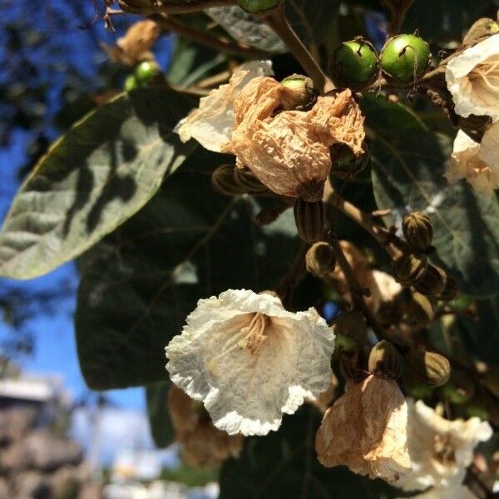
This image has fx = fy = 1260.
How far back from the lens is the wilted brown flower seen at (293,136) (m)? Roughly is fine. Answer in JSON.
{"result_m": 0.27}
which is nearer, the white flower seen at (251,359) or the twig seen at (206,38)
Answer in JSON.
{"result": "white flower"}
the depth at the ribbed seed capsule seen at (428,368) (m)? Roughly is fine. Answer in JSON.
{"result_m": 0.31}
